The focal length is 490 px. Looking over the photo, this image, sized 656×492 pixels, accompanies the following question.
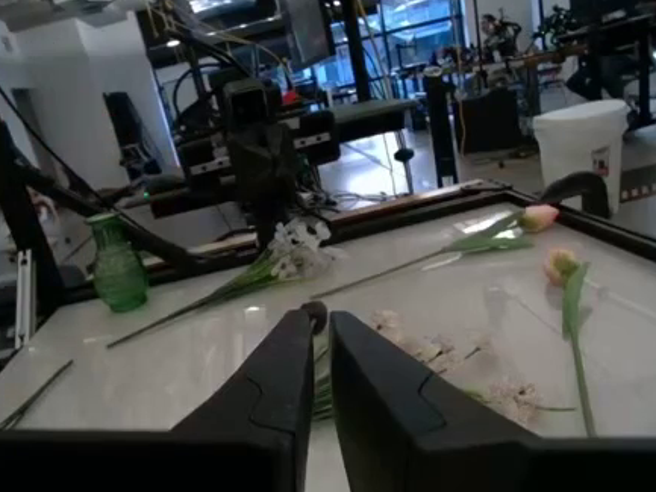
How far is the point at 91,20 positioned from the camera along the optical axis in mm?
5124

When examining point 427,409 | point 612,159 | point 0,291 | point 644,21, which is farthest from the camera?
point 644,21

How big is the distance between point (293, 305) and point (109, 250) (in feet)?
0.860

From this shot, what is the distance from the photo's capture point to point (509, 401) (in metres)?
0.351

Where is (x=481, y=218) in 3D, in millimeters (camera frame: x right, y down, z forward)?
(221, -40, 749)

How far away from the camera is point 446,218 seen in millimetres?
781

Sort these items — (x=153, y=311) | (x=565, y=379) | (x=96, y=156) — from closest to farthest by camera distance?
(x=565, y=379) → (x=153, y=311) → (x=96, y=156)

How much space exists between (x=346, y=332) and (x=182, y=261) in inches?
27.01

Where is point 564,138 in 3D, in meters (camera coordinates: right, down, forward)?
(1.286, -0.591, 2.842)

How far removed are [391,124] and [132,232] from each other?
0.783 meters

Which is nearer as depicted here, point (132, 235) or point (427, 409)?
point (427, 409)

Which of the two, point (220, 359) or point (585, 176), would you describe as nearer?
point (220, 359)

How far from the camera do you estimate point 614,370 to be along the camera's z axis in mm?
374

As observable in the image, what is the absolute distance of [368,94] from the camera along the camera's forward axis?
66.80 inches

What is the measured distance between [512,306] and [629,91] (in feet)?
16.477

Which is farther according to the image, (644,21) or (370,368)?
(644,21)

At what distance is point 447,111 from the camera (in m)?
3.669

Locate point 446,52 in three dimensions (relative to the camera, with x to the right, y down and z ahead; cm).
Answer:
(115.6, -192.7, 502.3)

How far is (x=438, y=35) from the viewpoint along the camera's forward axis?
5.032m

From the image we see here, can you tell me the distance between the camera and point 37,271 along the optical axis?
0.700 meters

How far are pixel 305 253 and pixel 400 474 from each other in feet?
2.029

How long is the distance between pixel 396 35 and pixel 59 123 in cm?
369.4

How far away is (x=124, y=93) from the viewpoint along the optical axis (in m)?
5.352
